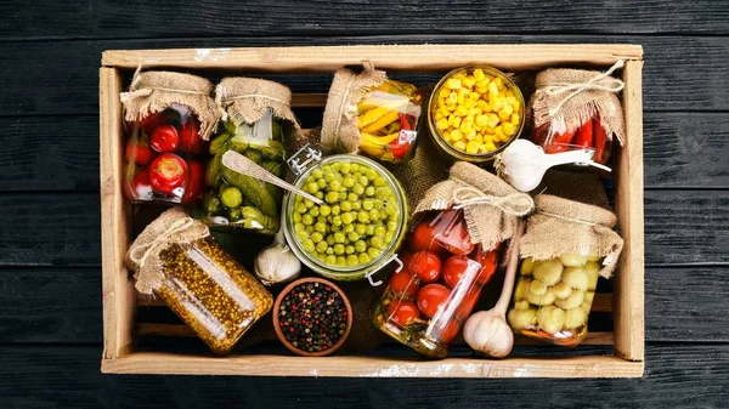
Camera distance of the spot at (507, 131)? Roughly is fine. -> Roughly 926 mm.
Find the real distance, not the image one, between the spot at (526, 117) and the wooden crate seen at (373, 365). Roughly is fine. -> 267 mm or so.
Tell me the distance between the camera and the jar of green peas seen at (344, 215). Roughly is fine. -> The depth is 905 mm.
The jar of mustard seed seen at (197, 279) is how far from the camera? Roughly is fine. -> The depth is 937 mm.
The jar of green peas seen at (344, 215) and the jar of mustard seed seen at (197, 279): distance? Roughly is fine. -> It's about 149 mm.
